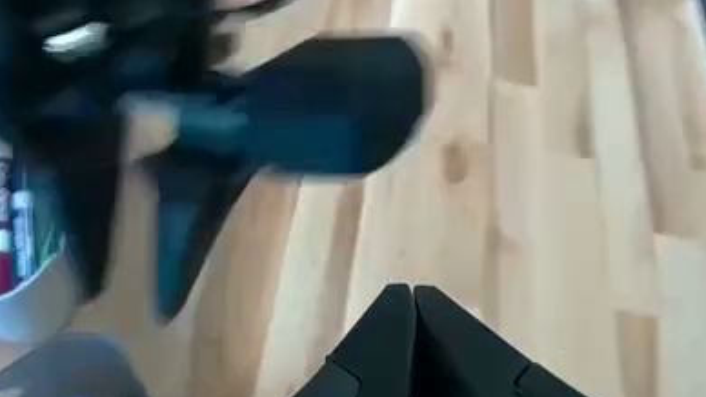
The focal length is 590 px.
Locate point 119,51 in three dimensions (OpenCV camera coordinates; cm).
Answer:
(-6.7, -4.2, 17.1)

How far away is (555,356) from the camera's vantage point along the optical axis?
0.369 m

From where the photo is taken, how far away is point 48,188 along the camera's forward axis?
210 mm

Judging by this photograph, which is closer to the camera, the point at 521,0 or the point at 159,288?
the point at 159,288

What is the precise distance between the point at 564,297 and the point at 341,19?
28.4 cm

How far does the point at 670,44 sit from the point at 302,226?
0.413 meters

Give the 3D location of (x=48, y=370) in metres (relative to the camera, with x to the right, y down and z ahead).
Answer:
(-0.133, 0.075, 0.256)

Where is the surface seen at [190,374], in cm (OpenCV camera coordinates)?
(-9.0, 9.7, 32.6)

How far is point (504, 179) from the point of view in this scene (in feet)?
1.435

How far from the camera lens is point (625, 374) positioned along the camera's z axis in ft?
1.213

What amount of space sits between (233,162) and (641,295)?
0.331m

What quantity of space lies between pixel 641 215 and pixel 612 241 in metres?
0.039

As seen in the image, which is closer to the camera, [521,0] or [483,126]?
[483,126]

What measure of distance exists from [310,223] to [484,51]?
232 millimetres

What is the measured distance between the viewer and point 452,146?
44.5cm

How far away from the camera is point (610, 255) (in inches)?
16.39

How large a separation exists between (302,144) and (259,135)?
1.4 cm

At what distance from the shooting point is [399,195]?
41.3 cm

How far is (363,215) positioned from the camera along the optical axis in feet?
1.309

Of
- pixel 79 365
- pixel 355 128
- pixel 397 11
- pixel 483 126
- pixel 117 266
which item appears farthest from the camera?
pixel 397 11

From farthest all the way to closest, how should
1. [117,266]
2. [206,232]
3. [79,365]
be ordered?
[117,266] → [79,365] → [206,232]

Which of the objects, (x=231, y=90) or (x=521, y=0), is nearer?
(x=231, y=90)

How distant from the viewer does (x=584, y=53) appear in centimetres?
52.9
